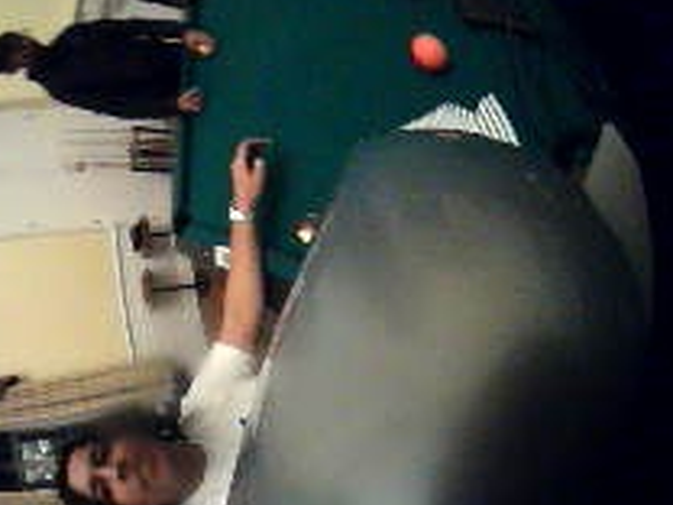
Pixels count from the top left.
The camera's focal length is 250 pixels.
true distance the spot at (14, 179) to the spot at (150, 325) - 2.226m.
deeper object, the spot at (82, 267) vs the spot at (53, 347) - The spot at (82, 267).
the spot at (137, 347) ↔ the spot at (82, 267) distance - 1.021m.
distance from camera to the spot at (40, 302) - 1.110m.
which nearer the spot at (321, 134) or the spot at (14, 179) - The spot at (321, 134).
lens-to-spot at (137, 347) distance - 1.787m.
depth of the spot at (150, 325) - 1.959m.
